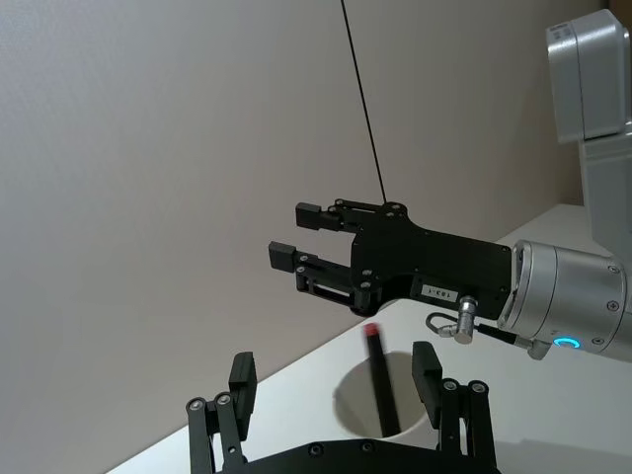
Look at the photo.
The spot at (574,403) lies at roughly 393 millimetres from the camera.
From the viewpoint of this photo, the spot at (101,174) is 392 millimetres away.
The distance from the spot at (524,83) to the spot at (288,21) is 455 millimetres.
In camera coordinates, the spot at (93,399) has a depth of 428 millimetres.
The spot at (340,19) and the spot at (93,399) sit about 536 millimetres from each other.
